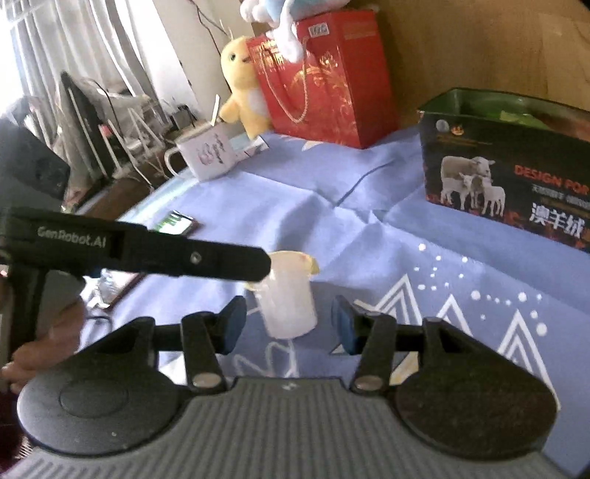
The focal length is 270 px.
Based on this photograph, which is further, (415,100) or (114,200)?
(114,200)

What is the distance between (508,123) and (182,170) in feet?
1.78

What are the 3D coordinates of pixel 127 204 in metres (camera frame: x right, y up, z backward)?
(-0.404, 0.080, -0.610)

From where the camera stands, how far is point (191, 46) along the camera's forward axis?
551mm

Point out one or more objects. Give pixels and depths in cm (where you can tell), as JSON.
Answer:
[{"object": "yellow plush toy", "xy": [241, 88], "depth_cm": 46.2}, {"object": "red gift bag", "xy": [320, 81], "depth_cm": 32.6}, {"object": "phone", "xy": [177, 223], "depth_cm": 33.3}, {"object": "yellow lid", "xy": [313, 266]}, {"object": "white mug", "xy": [206, 153], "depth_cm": 41.2}]

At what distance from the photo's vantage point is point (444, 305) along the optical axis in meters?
0.14

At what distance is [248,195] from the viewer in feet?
1.11

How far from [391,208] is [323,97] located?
210mm

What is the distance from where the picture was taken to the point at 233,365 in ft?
0.52

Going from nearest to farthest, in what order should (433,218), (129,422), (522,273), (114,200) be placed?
(129,422)
(522,273)
(433,218)
(114,200)

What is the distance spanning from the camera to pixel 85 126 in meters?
0.58

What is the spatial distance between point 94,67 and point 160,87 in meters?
0.98

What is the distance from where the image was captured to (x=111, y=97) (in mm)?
604

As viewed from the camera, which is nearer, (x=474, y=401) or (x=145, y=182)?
(x=474, y=401)

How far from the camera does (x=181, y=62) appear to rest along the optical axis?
0.56m

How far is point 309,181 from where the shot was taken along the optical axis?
30.7 centimetres

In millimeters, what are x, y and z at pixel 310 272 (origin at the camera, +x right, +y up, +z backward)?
(14, -23, -174)

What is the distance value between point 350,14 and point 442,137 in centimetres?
22.6
